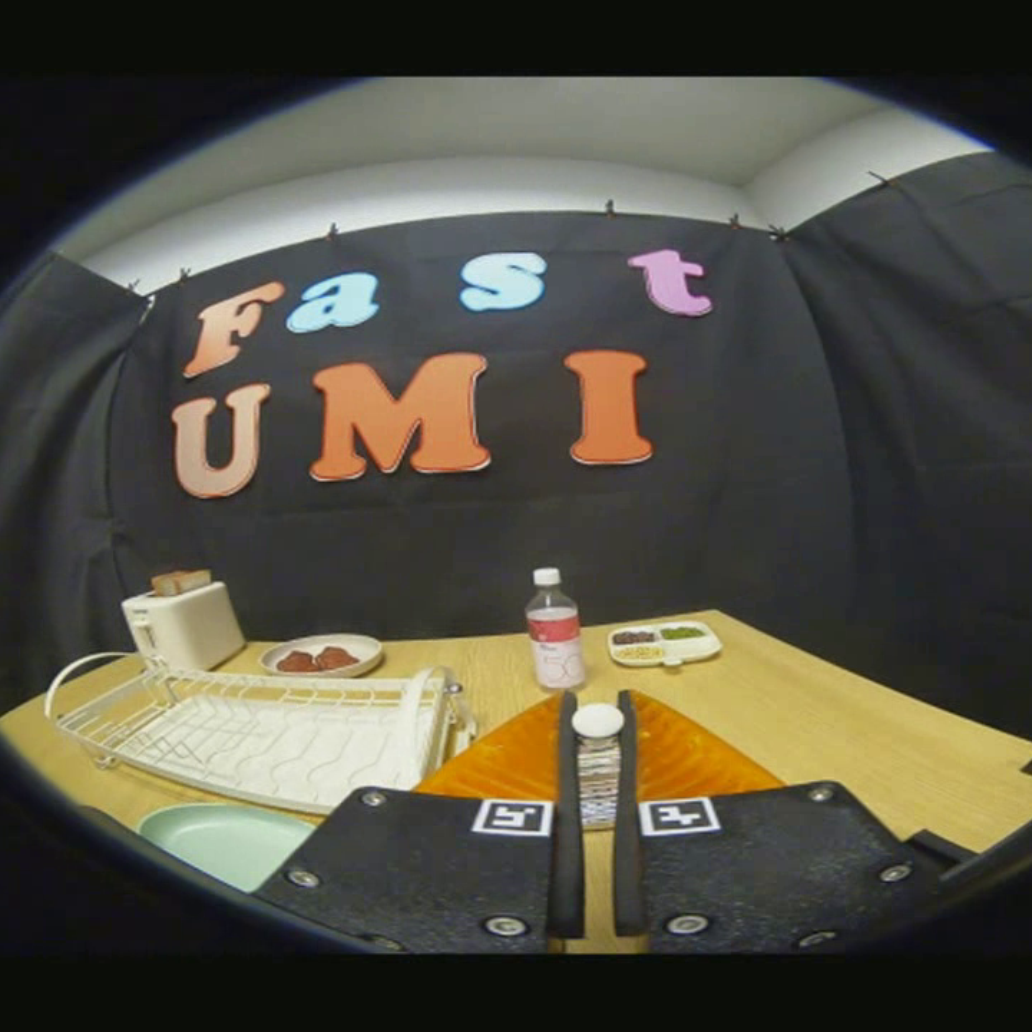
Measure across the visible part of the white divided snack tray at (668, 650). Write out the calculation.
Real size ~ 16.4 cm
Edges: (607, 643), (720, 643)
Size in pixels = 720 - 607 = 113 px
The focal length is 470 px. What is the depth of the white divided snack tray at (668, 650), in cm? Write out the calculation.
Depth = focal length * real size / size in pixels = 470 * 16.4 / 113 = 68.2 cm
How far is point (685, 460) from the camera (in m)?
0.863
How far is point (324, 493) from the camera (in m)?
0.767
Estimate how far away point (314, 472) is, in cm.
76.1
